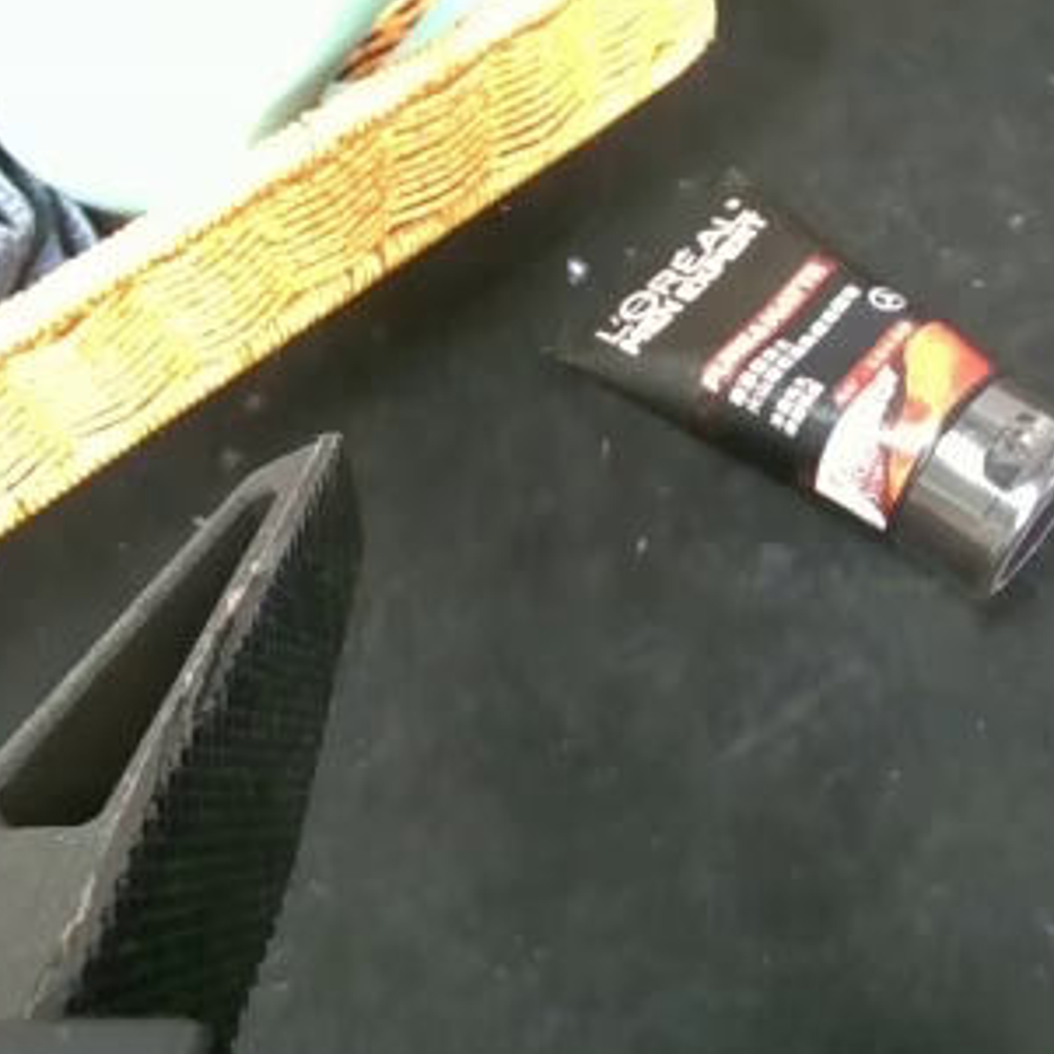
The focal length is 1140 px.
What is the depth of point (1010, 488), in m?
0.249
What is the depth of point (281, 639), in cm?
9.9
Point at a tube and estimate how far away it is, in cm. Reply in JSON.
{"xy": [751, 337], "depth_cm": 28.0}
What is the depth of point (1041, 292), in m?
0.314
